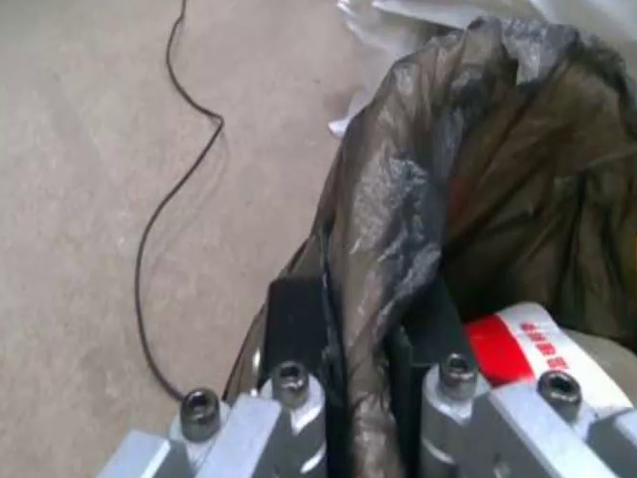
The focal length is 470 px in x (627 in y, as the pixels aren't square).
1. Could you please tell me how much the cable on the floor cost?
Sorry, the photo can't show that.
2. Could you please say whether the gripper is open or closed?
Mostly closed, with plastic between its jaws.
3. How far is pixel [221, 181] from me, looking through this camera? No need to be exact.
Around 34 in.
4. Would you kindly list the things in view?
I can see a dark translucent plastic bag, a red-and-white item, a thin black cable, some clear or whitish plastic, the floor and the gripper.
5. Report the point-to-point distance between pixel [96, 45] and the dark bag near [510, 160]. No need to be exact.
Around 48 in.
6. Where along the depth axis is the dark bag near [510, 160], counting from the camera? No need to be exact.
Around 7 in.
